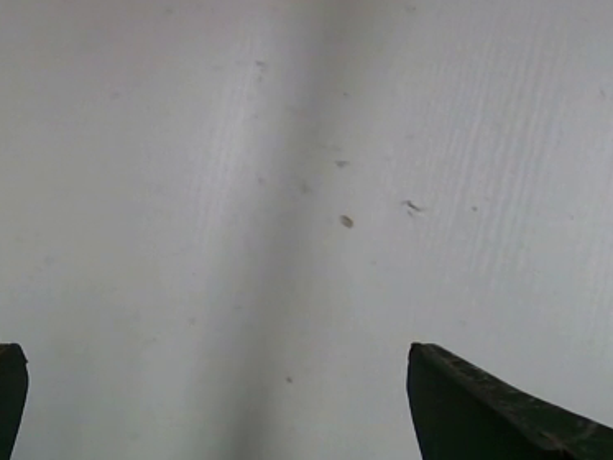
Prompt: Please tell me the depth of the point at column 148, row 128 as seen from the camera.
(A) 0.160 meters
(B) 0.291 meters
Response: (B)

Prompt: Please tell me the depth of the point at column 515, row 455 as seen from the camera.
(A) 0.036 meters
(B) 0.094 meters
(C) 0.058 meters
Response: (B)

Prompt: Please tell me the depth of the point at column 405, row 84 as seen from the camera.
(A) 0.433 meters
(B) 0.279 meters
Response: (B)

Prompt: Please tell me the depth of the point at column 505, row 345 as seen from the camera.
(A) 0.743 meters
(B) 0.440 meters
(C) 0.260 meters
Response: (C)

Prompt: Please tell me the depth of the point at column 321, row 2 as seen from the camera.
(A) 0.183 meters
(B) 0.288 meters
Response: (B)

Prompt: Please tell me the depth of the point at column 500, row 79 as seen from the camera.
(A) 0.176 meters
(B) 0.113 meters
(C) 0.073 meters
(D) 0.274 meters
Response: (D)

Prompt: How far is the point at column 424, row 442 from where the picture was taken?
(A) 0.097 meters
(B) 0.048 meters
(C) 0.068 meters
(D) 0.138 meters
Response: (D)

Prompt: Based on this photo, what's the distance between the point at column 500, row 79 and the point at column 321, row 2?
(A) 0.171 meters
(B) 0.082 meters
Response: (B)

